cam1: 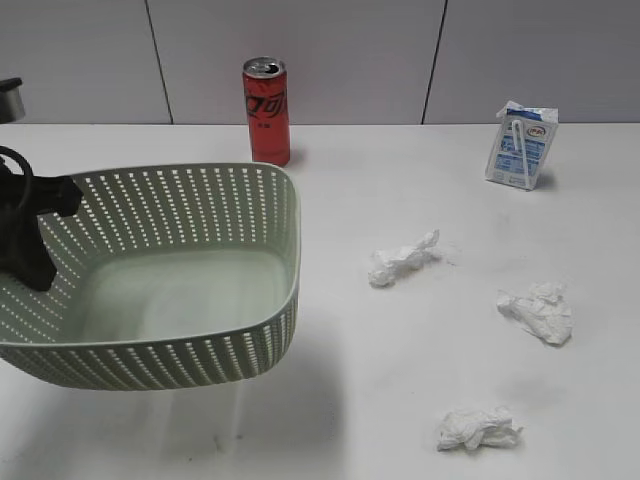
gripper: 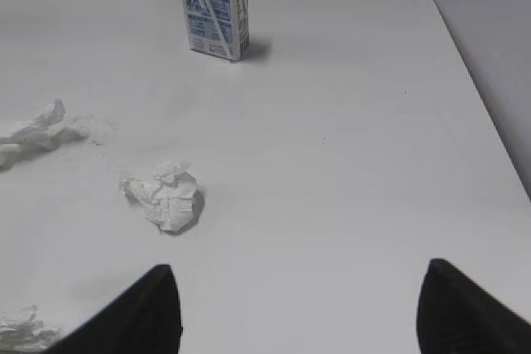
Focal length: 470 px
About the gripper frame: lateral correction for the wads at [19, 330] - Left
